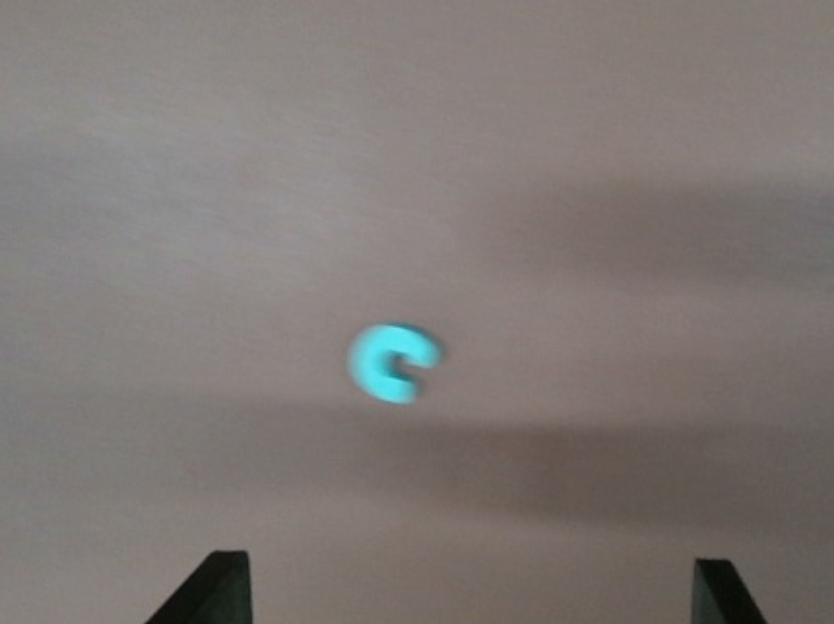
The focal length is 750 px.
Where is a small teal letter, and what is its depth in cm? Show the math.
Location: (392, 367)
Edges: (368, 395), (412, 326)
Size in the image = sqrt((412 - 368)^2 + (395 - 326)^2) = 82 px
Physical size: about 2.8 cm
Depth = focal length * physical size / size in the image = 750 * 2.8 / 82 = 25.6 cm
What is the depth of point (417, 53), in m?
0.24
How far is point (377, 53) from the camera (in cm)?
23.8
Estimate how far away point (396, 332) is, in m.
0.25
